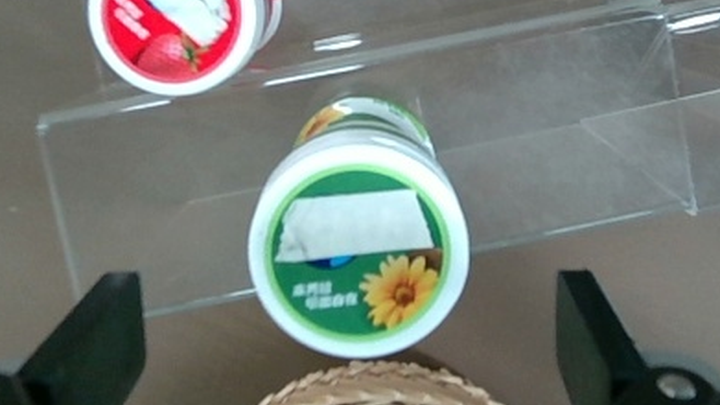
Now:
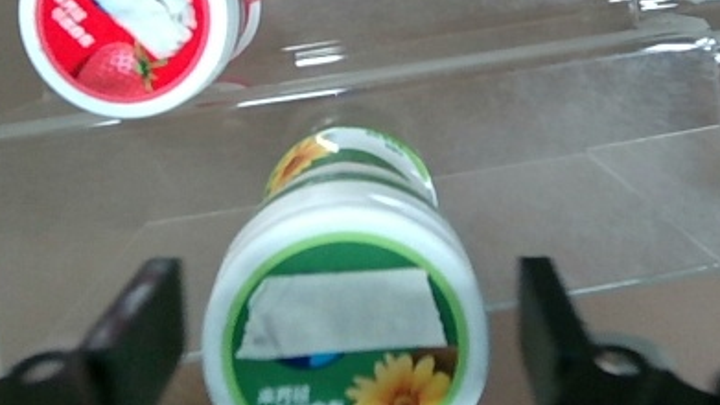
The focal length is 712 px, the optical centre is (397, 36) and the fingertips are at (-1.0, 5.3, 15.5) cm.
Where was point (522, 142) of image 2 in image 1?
[505, 105]
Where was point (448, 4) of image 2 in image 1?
out of view
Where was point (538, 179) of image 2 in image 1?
[521, 136]
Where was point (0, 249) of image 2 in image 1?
[79, 211]
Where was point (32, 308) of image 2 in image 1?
[107, 259]
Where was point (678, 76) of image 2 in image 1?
[635, 43]
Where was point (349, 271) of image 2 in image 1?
[356, 193]
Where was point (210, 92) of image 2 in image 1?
[244, 75]
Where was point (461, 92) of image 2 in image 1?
[452, 65]
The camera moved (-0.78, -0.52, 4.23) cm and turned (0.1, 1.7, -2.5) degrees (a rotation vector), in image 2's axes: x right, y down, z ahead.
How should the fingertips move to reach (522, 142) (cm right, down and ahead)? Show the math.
Match in image 1: (505, 105)
Lens distortion: small
Without the rotation = (505, 105) rotated by (-0.1, -1.7, 2.5) degrees = (480, 110)
Disparity in x = 480 - 522 = -42 px
Pixels from centre = 480 - 397 = 83 px
Depth = (focal length * move right - pixels from centre * move ahead) / disparity = (712 * (-0.78) - 83 * 4.23) / (-42) = (-555.36 - 351.09) / (-42) = -906.45 / (-42) = 21.6 cm
Right of the camera = (x - centre x) * depth / focal length = (522 - 397) * 21.6 / 712 = 3.8 cm
Down from the camera = (y - centre y) * depth / focal length = (142 - 36) * 21.6 / 712 = 3.2 cm
Offset = (right, down, depth) - fingertips = (3.8, 3.2, 21.6) - (-1.0, 5.3, 15.5) = (4.8, -2.1, 6.1) cm
Would closing now pinch that exact spot? no
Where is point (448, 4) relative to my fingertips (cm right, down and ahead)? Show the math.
Match in image 1: out of view, so can't triangulate
Estimated depth ~ 28.3 cm
Right of the camera = (x - centre x) * depth / focal length = (448 - 397) * 28.3 / 712 = 2.0 cm
Down from the camera = (y - centre y) * depth / focal length = (4 - 36) * 28.3 / 712 = -1.3 cm
Offset = (right, down, depth) - fingertips = (2.0, -1.3, 28.3) - (-1.0, 5.3, 15.5) = (3.0, -6.6, 12.8) cm
Would closing now pinch that exact spot? no
